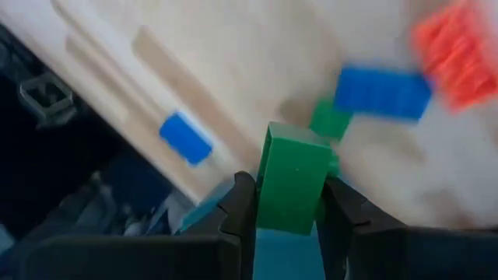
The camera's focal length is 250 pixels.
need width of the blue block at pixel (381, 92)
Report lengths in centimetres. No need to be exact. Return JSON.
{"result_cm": 3}
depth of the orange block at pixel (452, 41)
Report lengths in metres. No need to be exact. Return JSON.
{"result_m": 0.16}
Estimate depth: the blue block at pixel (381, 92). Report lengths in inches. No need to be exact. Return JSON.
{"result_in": 7}
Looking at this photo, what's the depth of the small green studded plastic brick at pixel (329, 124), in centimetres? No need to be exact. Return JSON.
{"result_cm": 22}
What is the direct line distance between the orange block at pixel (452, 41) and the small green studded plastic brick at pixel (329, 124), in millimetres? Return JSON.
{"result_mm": 97}
